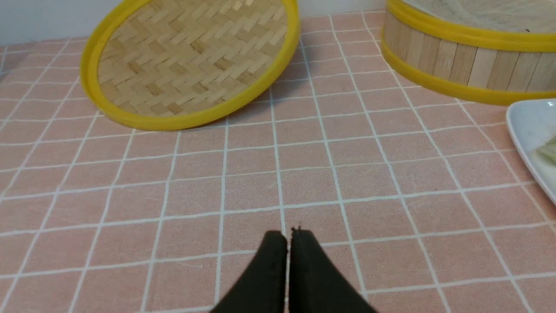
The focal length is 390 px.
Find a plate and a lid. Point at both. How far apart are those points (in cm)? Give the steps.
Plate: pixel (528, 125), depth ≈ 35.8 cm
Lid: pixel (191, 61), depth ≈ 40.3 cm
Offset in the image plane ≈ 32.4 cm
Depth offset = 40.3 - 35.8 = 4.5 cm
Distance = √(offset in the image plane² + depth offset²) = √(32.4² + 4.5²) = 32.7 cm
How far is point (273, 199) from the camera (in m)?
0.312
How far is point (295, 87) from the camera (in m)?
0.440
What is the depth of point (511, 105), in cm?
36.3
